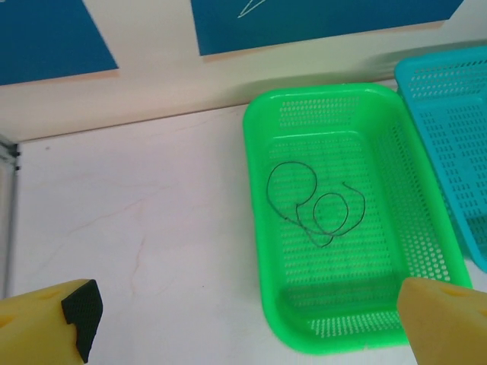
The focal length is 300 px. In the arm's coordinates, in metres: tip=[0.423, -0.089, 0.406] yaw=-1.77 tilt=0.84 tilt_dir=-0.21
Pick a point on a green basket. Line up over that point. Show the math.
Green basket: pixel (259, 190)
Going straight down, the gripper lands at: (244, 303)
Gap right in the picture ≈ 0.022 m
Gap up in the picture ≈ 0.146 m
Picture right, in the arm's axes = (cos(yaw), sin(yaw)) = (cos(-1.77), sin(-1.77)) = (-0.198, -0.980)
Picture up, in the arm's axes = (-sin(yaw), cos(yaw)) = (0.980, -0.198)
Move = gap right × picture right + gap up × picture up = 0.022 × (-0.198, -0.980) + 0.146 × (0.980, -0.198) = (0.139, -0.050) m
Goal = tip + move = (0.423, -0.089) + (0.139, -0.050) = (0.562, -0.139) m
Distance to move = √(0.139² + (-0.050)²) = 0.148 m
Lined up before moving (within 0.02 m)? 0.148 ≥ 0.02, so no
